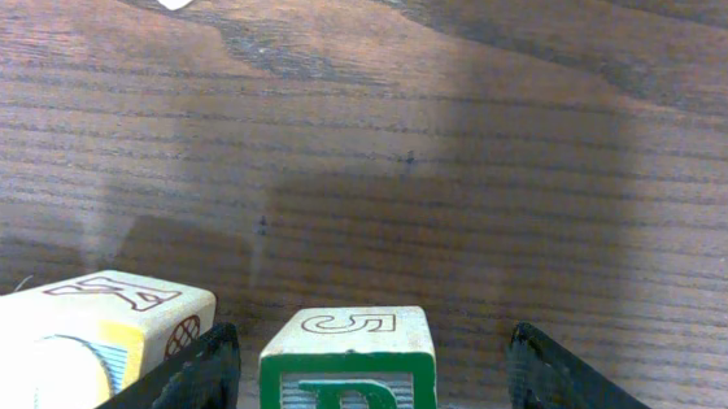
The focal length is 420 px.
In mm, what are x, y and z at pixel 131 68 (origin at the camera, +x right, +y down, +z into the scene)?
(-58, -34, 104)

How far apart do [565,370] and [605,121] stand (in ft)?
0.194

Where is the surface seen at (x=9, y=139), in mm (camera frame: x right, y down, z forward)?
(-90, -16, 106)

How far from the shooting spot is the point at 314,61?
102 mm

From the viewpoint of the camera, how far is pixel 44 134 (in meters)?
0.106

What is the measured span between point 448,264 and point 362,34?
59 mm

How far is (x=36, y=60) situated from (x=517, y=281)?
131 millimetres

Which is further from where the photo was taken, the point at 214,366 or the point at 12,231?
the point at 12,231

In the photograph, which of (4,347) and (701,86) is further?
(701,86)

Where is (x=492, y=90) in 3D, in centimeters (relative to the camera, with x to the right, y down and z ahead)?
(3.0, -2.7, 9.9)

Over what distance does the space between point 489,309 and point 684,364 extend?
4.7 cm

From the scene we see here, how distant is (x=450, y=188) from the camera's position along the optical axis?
10.0 centimetres

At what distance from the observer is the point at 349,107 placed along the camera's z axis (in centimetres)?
10.1

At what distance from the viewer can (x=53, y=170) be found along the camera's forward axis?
0.106m

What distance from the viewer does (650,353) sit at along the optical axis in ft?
0.318

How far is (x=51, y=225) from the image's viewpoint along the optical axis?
10.6 cm

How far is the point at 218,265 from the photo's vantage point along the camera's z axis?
0.103 metres

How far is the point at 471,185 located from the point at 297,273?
4.6 cm

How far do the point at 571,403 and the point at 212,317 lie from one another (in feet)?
0.254

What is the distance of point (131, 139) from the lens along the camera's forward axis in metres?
0.104
